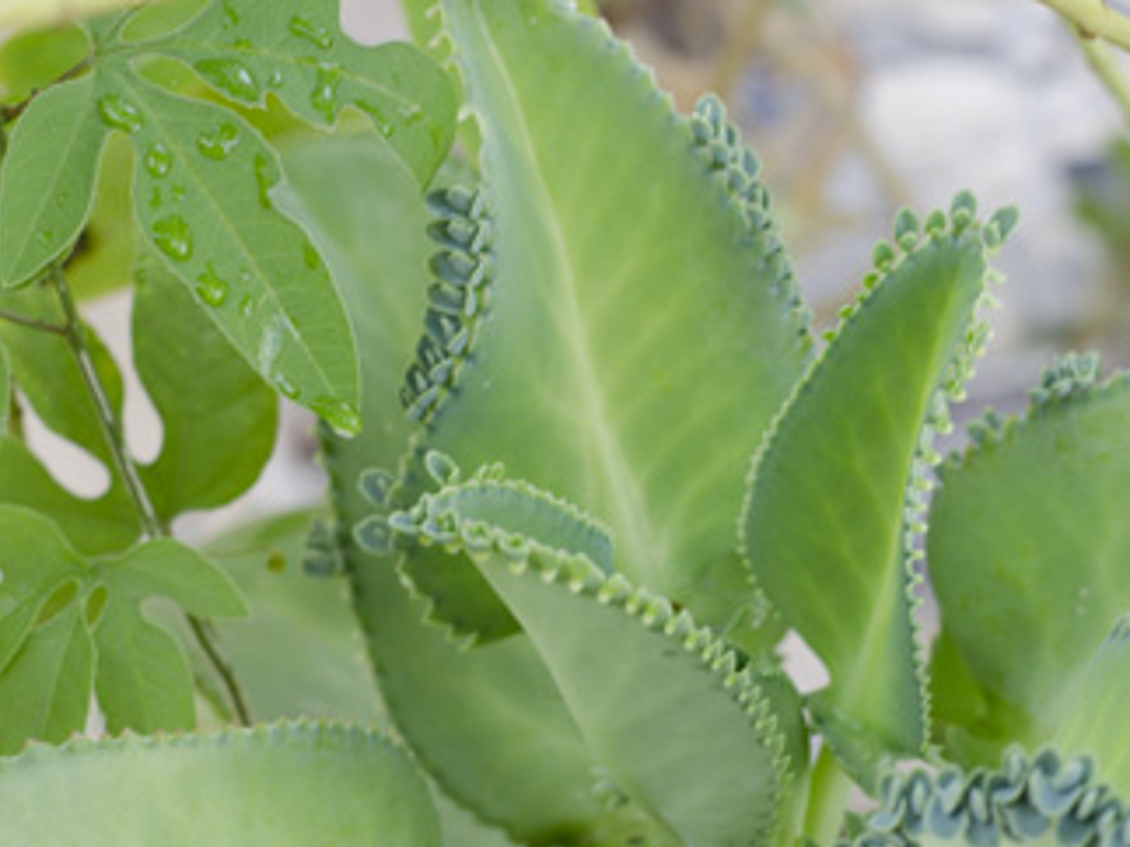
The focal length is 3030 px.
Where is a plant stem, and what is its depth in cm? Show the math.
Pixel: (141, 488)
Edges: (50, 267), (246, 726)
Apparent size = sqrt((246 - 50)^2 + (726 - 267)^2) = 499 px
Physical size: about 8.6 cm
Depth = focal length * physical size / apparent size = 3030 * 8.6 / 499 = 52.2 cm
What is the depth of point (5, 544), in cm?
48.8
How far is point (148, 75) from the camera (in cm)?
46.3
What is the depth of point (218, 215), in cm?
44.4
